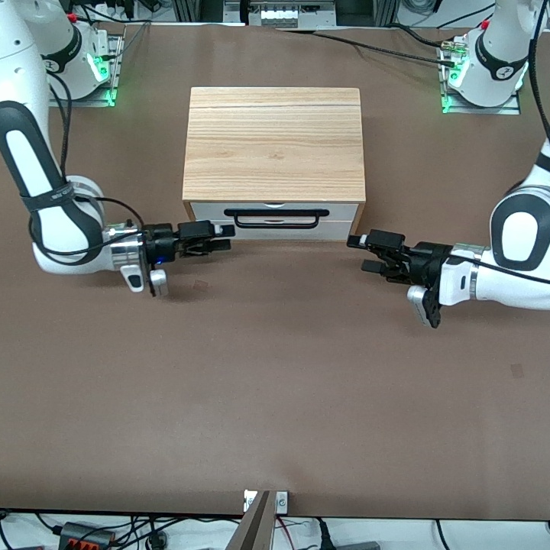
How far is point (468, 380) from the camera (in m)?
1.041
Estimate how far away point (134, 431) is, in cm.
101.1
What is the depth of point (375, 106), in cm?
126.0
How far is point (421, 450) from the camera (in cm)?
99.8
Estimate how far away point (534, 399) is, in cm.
103.0
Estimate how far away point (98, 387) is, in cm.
103.5
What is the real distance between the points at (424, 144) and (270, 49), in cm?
47.7
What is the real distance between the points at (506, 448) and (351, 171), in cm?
63.3
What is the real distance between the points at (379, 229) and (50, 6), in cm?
86.2
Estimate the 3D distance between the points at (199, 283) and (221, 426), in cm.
31.1
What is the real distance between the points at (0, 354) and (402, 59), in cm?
120.4
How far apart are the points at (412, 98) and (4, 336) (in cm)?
111.8
